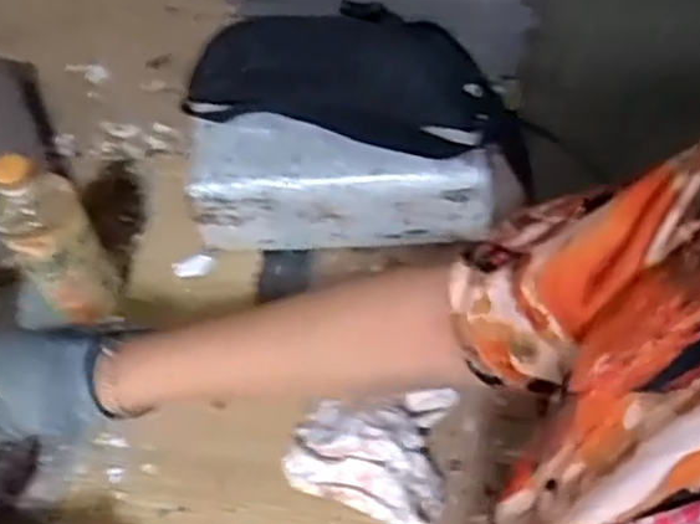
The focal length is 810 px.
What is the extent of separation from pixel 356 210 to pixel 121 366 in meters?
0.324

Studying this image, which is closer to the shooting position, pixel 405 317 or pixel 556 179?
pixel 405 317

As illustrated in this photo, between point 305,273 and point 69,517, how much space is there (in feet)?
1.059

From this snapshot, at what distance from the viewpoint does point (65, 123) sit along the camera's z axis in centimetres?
106.1

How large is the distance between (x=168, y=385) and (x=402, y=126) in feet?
1.235

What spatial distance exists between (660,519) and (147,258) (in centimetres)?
72.0

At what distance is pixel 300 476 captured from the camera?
658 millimetres

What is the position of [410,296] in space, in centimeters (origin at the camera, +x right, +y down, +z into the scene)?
(3.5, 2.0, 46.6)

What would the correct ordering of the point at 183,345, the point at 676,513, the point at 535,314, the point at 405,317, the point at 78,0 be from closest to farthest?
1. the point at 676,513
2. the point at 535,314
3. the point at 405,317
4. the point at 183,345
5. the point at 78,0

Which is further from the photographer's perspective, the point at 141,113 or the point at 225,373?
the point at 141,113

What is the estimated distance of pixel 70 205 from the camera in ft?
2.412

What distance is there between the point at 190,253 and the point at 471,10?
1.275ft

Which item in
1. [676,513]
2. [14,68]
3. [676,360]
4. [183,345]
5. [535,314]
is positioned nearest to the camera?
[676,513]

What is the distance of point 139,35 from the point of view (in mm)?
1130

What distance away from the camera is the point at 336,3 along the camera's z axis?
0.853 meters

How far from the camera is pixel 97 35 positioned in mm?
1130

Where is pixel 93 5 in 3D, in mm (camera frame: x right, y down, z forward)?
(-353, -353, 1128)

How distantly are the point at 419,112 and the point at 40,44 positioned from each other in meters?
0.631

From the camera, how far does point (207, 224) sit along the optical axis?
2.644ft

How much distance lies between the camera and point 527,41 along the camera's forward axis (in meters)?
0.877

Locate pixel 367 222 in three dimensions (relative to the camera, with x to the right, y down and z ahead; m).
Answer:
(0.017, -0.038, 0.797)

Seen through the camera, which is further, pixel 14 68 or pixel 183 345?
pixel 14 68

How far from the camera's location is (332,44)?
75.7cm
